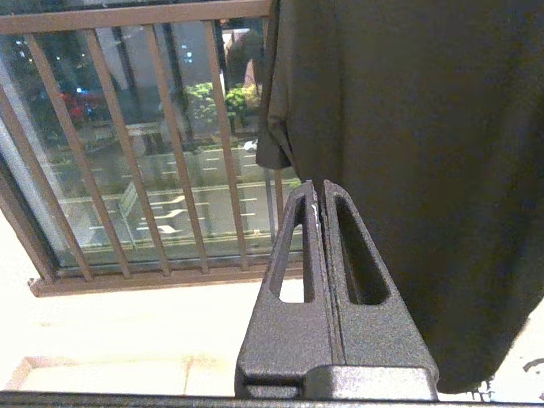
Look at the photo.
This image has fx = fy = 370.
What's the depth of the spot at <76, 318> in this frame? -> 117.1 centimeters, roughly.
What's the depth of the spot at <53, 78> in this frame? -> 85.9 centimeters, roughly.
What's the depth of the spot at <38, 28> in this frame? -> 78.2 centimeters, roughly.
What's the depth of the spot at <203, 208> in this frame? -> 109.7 centimeters, roughly.
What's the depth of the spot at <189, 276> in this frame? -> 119.3 centimeters, roughly.
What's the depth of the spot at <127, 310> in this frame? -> 117.7 centimeters, roughly.
